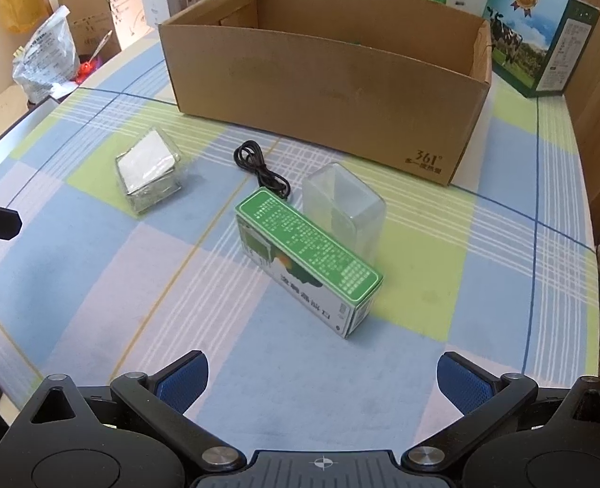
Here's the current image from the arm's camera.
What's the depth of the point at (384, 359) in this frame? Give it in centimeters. 24.6cm
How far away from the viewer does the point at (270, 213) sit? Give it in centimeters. 25.1cm
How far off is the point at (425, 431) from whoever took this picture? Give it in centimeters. 21.4cm
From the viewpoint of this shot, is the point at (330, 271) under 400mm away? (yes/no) yes
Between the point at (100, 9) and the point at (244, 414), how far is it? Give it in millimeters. 1355mm
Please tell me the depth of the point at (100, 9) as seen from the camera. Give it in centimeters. 89.1cm
